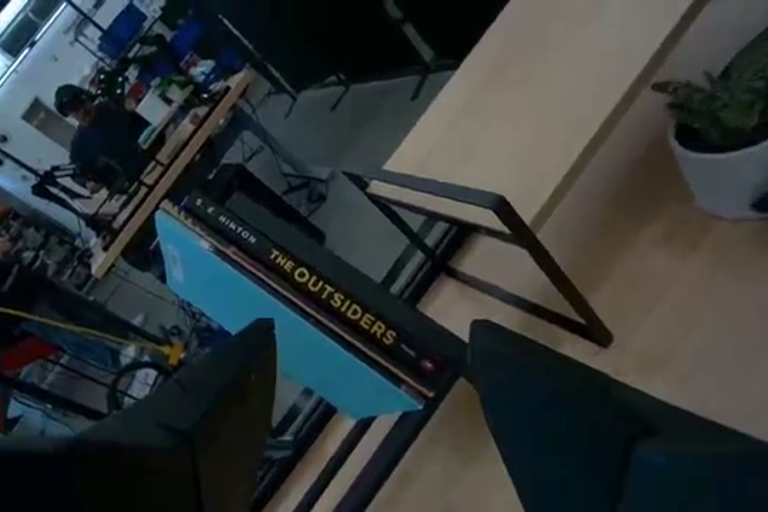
Checking: how far is the plant near x=728, y=108 from my camera right now in centimetres?
=> 31.4
I need to line up with the plant near x=728, y=108. How far sideways in centimetres? Use signs: + is right.
=> 26.5
